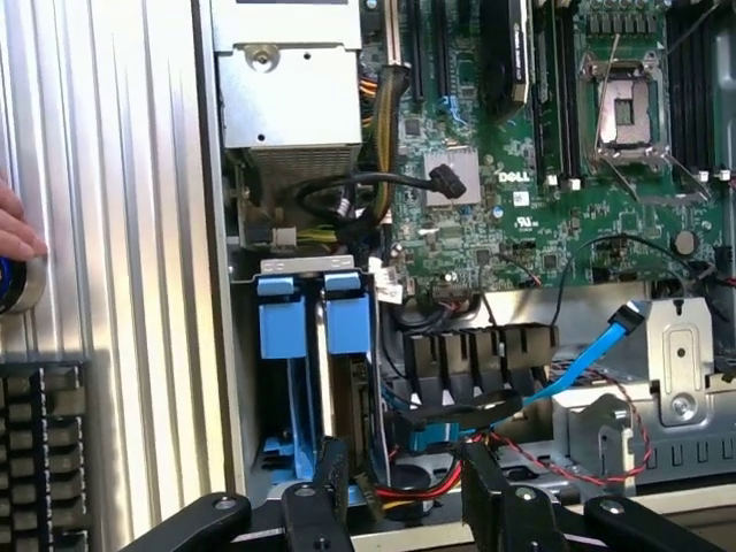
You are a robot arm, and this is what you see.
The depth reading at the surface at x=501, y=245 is 372 mm.
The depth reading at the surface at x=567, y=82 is 370 mm.
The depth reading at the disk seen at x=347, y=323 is 222 mm.
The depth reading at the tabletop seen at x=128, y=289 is 361 mm.
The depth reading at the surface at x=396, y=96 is 277 mm.
